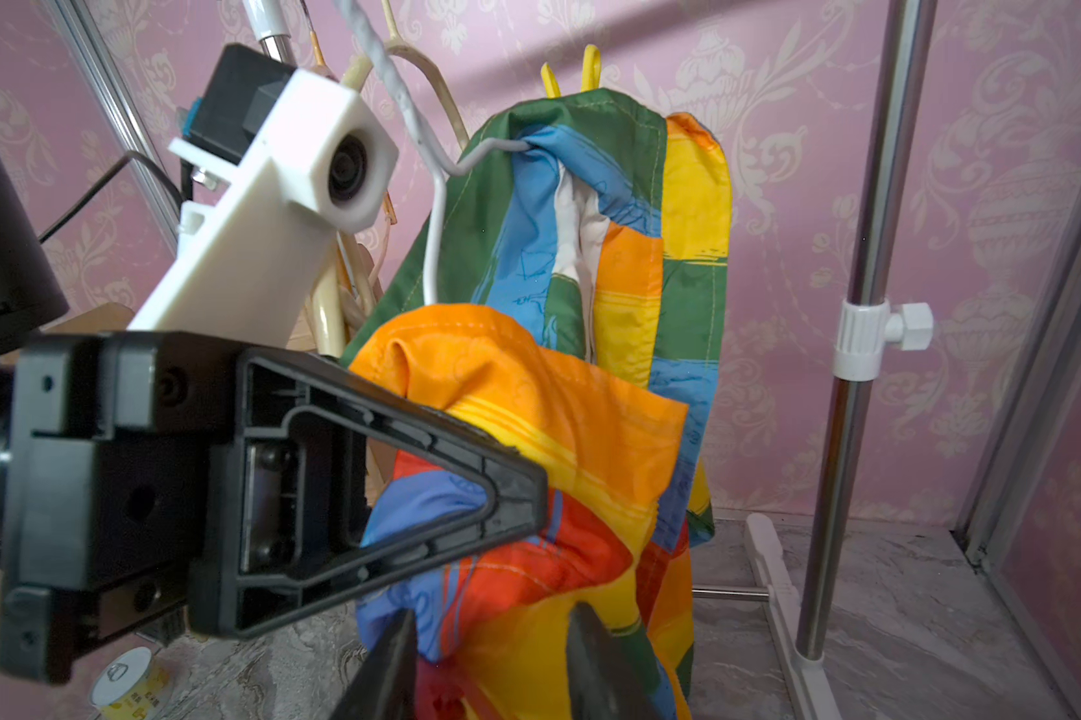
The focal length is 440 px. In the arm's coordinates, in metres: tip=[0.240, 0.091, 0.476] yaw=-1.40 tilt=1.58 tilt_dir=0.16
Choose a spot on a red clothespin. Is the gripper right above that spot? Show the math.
Red clothespin: pixel (457, 715)
Going straight down, the gripper lands at: (505, 679)
Error right in the picture ≈ -0.010 m
Error up in the picture ≈ -0.007 m
Picture right, in the arm's axes = (cos(yaw), sin(yaw)) = (cos(-1.40), sin(-1.40)) = (0.170, -0.985)
Picture up, in the arm's axes = (-sin(yaw), cos(yaw)) = (0.985, 0.170)
Move = error right × picture right + error up × picture up = -0.010 × (0.170, -0.985) + (-0.007) × (0.985, 0.170) = (-0.009, 0.009) m
Target = tip + move = (0.240, 0.091) + (-0.009, 0.009) = (0.231, 0.100) m
Length of the move = √((-0.009)² + 0.009²) = 0.013 m
Lined up (within 0.02 m)? 0.013 < 0.02, so yes
